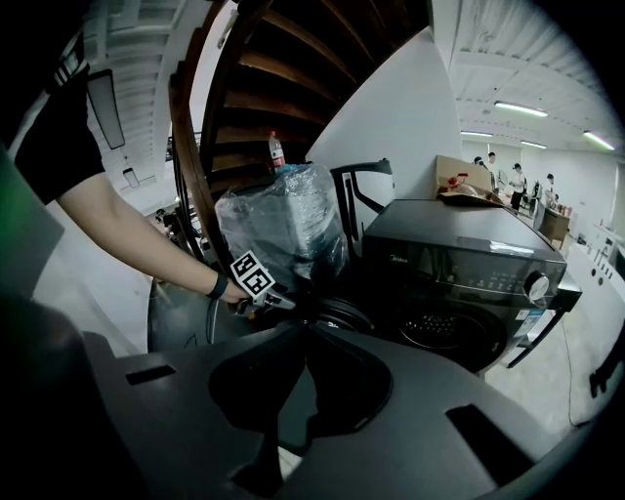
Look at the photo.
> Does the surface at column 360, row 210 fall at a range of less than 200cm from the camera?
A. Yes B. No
A.
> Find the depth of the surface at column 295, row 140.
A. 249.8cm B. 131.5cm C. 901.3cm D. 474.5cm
B.
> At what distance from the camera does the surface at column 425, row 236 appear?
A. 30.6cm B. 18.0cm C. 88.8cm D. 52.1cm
A.
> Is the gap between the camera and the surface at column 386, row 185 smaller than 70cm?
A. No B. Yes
A.
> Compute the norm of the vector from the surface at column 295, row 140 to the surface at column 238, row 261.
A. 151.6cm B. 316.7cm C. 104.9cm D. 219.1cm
A.
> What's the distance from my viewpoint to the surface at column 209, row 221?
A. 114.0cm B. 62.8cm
A.
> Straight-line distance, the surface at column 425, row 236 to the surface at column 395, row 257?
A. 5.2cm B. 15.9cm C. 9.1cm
C.
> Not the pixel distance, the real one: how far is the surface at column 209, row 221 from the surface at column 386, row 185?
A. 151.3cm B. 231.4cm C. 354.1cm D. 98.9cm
A.
